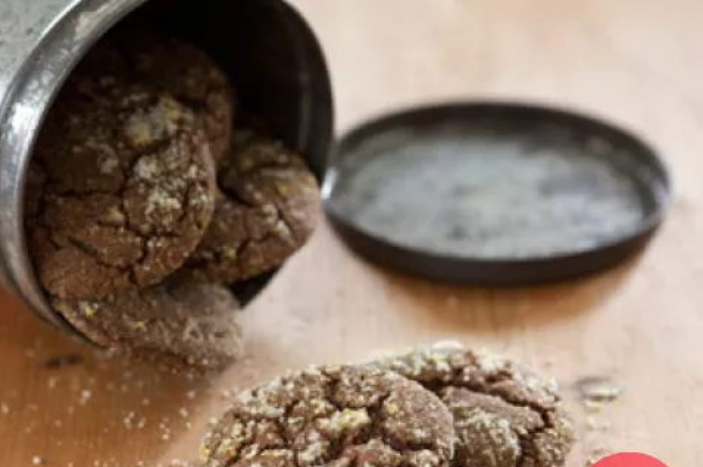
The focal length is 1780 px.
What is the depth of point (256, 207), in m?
0.544
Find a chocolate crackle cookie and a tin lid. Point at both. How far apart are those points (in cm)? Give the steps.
Chocolate crackle cookie: at (325, 463), depth ≈ 46.1 cm
Tin lid: at (494, 193), depth ≈ 62.4 cm
Difference in the image plane ≈ 10.4 cm
Depth difference = 62.4 - 46.1 = 16.3 cm
Straight-line distance = √(difference in the image plane² + depth difference²) = √(10.4² + 16.3²) = 19.3 cm
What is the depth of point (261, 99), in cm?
58.9
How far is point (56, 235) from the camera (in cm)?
50.9
